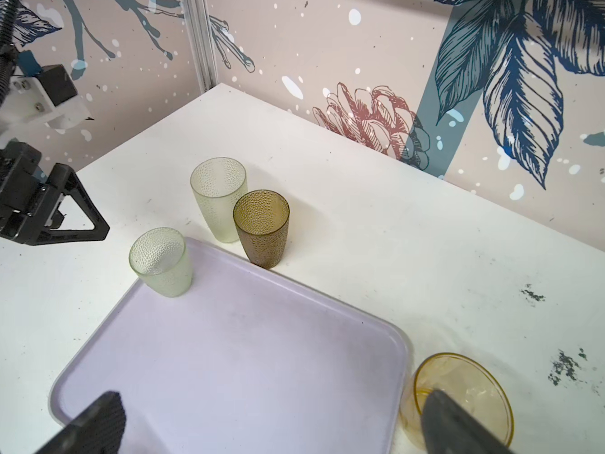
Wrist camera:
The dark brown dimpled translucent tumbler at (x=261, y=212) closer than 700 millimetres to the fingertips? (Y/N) Y
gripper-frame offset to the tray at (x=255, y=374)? 20 millimetres left; 232 millimetres down; 202 millimetres forward
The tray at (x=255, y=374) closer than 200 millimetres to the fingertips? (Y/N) N
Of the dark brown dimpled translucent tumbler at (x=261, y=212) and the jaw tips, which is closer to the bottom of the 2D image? the jaw tips
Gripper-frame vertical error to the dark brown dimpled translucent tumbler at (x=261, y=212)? 95 millimetres down
